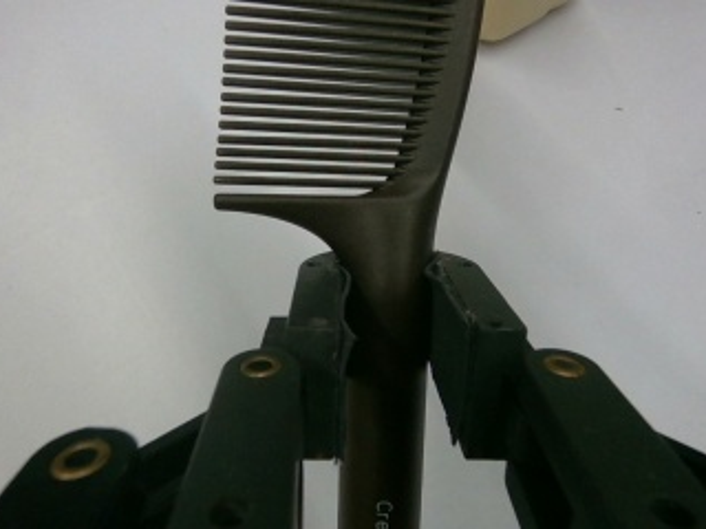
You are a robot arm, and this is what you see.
**Question:** Which of the spot at x=559, y=175 and the spot at x=704, y=428 is the camera farther from?
**Answer:** spot at x=559, y=175

**Question:** Work out how far the spot at x=455, y=245 is from the camera's viewpoint. Use millimeters. Leave out the unit.
**Answer:** 201

**Question:** How far into the scene is the spot at x=111, y=173, counting from the camera in millimeters? Leave out the unit.
**Answer:** 211

**Question:** Depth estimate for the spot at x=656, y=419, please. Use millimeters. Leave out the unit.
**Answer:** 180

**Question:** Let me know the depth of the spot at x=133, y=422. Use millimeters. Leave out the unit.
**Answer:** 177

**Question:** Compute the norm of the vector from the spot at x=133, y=422 to the spot at x=455, y=245. Use millimeters. Leave out the unit.
**Answer:** 143

